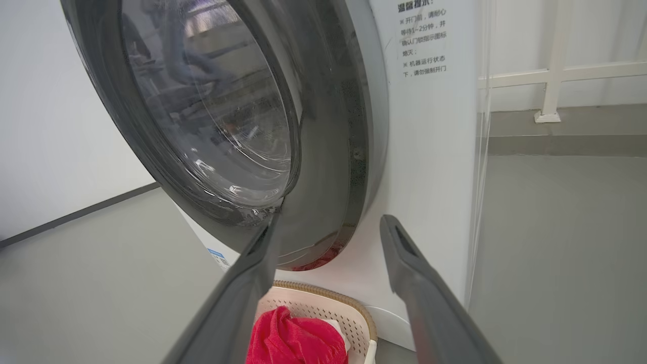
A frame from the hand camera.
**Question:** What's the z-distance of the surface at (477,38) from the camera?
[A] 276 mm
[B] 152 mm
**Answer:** [B] 152 mm

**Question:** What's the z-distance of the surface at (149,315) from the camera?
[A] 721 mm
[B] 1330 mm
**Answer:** [A] 721 mm

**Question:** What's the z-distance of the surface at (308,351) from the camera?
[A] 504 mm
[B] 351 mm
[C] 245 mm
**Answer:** [B] 351 mm

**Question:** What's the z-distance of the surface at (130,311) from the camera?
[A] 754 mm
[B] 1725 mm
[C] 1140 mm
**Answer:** [A] 754 mm

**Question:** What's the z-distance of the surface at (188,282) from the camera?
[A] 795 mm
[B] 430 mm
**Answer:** [A] 795 mm

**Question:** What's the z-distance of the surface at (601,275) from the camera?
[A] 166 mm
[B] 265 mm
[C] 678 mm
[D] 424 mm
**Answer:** [D] 424 mm

